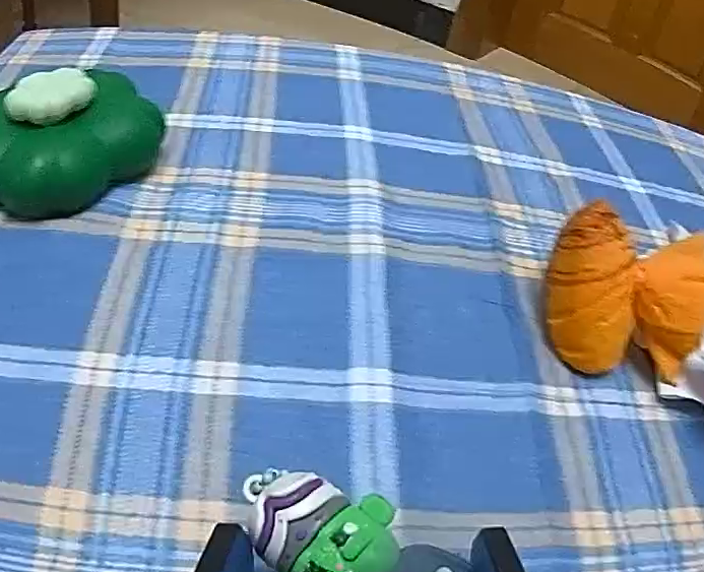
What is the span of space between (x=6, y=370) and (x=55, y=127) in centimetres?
10.3

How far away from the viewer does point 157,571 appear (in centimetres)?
14.0

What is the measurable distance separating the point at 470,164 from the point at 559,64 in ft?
6.017

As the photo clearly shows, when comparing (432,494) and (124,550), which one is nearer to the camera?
(124,550)

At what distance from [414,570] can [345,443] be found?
0.072m

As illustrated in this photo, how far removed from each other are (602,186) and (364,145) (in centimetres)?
12.7

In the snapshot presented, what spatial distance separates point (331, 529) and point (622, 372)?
0.494ft

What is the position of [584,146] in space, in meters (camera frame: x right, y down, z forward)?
(0.132, -0.084, 0.338)

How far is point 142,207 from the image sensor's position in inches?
9.30

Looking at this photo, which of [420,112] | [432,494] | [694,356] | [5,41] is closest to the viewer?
[432,494]

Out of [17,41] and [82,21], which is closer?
[17,41]

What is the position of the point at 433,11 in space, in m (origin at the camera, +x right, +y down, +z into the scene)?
(0.244, -0.866, 1.815)

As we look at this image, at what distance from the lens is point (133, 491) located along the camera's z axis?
0.506ft

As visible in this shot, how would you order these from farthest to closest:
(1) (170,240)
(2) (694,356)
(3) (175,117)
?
1. (3) (175,117)
2. (1) (170,240)
3. (2) (694,356)

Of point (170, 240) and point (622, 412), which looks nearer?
point (622, 412)

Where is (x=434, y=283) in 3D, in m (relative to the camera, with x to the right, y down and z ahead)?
(0.030, -0.001, 0.230)

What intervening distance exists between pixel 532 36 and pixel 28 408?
2.039m

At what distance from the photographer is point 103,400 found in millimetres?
172

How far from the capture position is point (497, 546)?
9.9 cm

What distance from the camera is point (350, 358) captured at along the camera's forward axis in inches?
7.82

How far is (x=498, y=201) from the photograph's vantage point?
27.8 cm

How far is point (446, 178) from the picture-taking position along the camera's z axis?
0.932ft

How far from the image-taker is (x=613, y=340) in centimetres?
20.3
